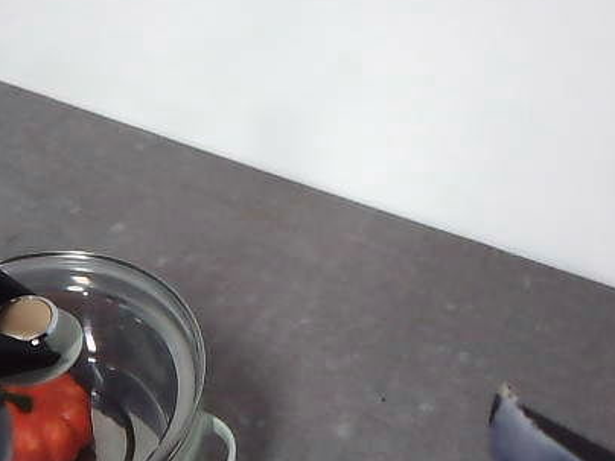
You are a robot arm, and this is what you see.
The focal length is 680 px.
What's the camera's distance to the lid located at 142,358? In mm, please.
550 mm

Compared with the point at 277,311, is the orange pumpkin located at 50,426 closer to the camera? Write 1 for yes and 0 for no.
1

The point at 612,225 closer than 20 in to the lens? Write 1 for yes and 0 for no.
0

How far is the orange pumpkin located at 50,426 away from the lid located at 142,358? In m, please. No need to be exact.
0.10 m

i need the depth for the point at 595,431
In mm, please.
668 mm

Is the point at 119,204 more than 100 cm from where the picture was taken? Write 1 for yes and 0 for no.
0

